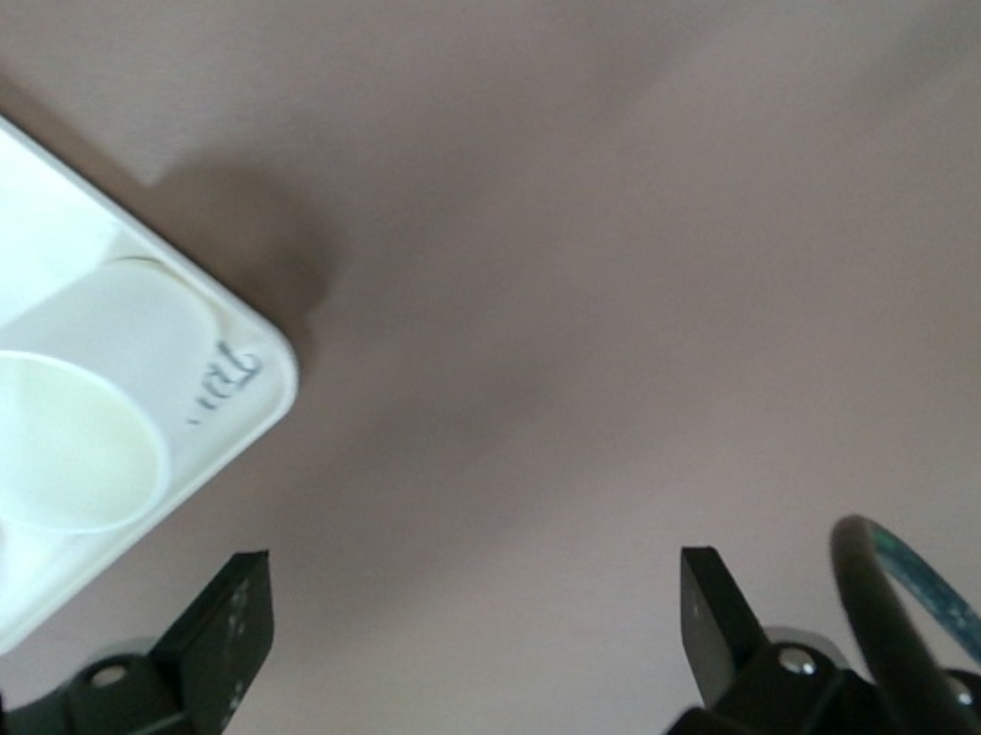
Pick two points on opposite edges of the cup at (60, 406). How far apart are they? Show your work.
Physical size: about 9.6 cm
Endpoints: (22, 523), (108, 264)
Size in the image = sqrt((108 - 22)^2 + (523 - 264)^2) = 273 px
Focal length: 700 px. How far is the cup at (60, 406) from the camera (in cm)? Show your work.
Distance = focal length * physical size / size in the image = 700 * 9.6 / 273 = 24.6 cm
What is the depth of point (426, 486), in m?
0.350
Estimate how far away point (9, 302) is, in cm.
28.8
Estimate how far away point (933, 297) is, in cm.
29.9
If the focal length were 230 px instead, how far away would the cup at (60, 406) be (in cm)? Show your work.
Distance = focal length * physical size / size in the image = 230 * 9.6 / 273 = 8.1 cm
